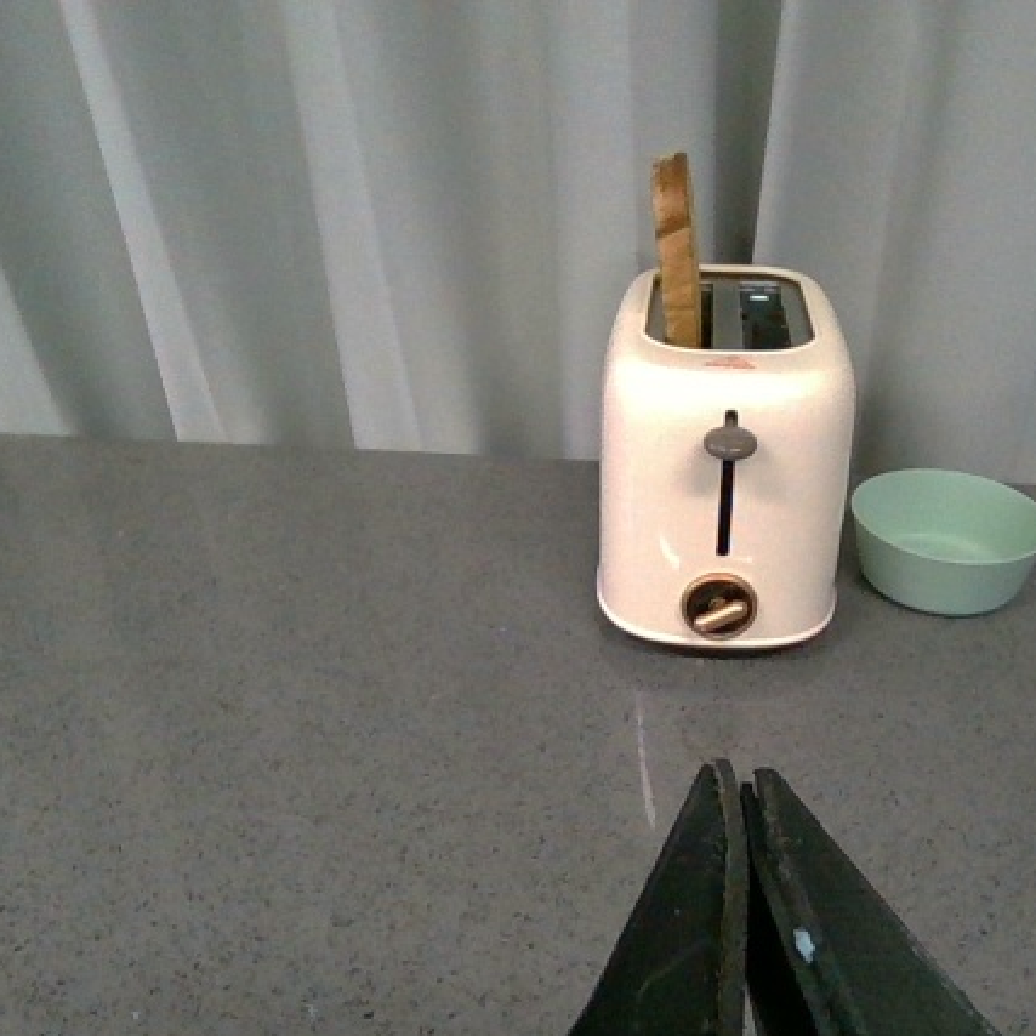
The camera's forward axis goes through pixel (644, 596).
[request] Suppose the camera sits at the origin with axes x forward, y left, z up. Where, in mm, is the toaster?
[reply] (445, -37, 76)
